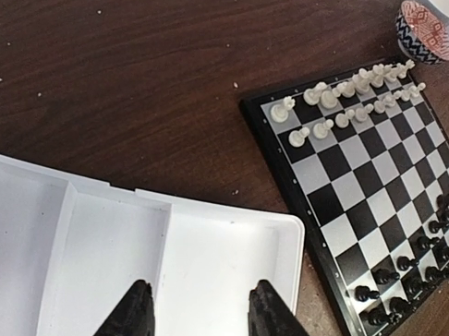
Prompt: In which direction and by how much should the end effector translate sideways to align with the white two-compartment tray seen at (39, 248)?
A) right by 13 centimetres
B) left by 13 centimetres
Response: B) left by 13 centimetres

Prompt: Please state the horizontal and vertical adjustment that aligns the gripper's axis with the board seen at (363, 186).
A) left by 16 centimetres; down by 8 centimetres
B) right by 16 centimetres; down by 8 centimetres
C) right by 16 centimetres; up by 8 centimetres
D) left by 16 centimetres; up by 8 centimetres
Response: B) right by 16 centimetres; down by 8 centimetres

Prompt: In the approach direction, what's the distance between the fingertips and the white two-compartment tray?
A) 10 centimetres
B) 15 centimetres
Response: A) 10 centimetres

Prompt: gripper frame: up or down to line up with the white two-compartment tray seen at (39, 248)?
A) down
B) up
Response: A) down

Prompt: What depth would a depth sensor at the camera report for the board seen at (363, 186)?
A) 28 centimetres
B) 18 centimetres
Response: A) 28 centimetres

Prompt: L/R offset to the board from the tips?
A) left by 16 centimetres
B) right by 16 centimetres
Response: B) right by 16 centimetres

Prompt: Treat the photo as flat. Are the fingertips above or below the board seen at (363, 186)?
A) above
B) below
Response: B) below

